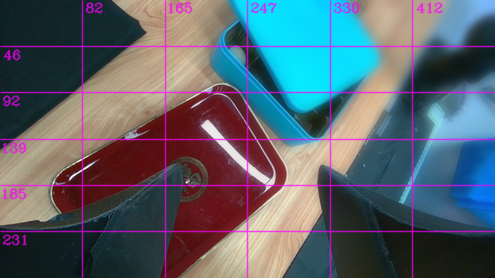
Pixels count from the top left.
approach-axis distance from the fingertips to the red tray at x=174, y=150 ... 10.8 centimetres
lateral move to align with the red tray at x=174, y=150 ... 9.5 centimetres to the left
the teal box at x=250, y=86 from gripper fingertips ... 18.7 centimetres
